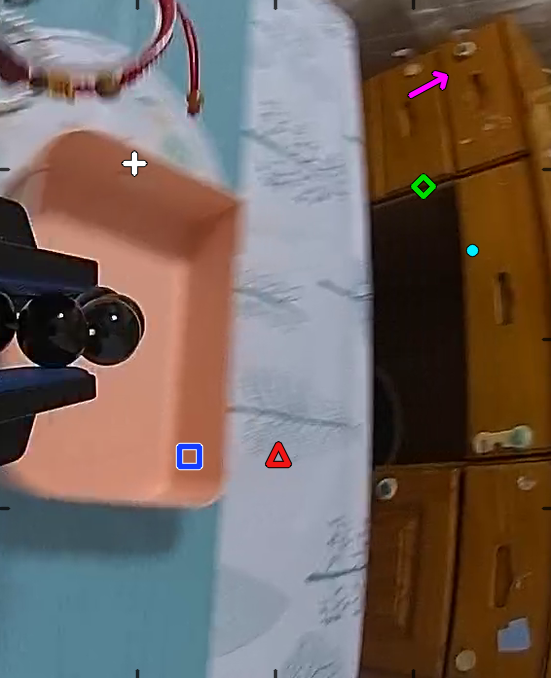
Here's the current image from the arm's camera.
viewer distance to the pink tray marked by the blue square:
32.4 cm
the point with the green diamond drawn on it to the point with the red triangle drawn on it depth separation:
64.9 cm
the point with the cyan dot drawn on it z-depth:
94.7 cm
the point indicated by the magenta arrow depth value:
107.1 cm
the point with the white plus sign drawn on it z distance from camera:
30.0 cm
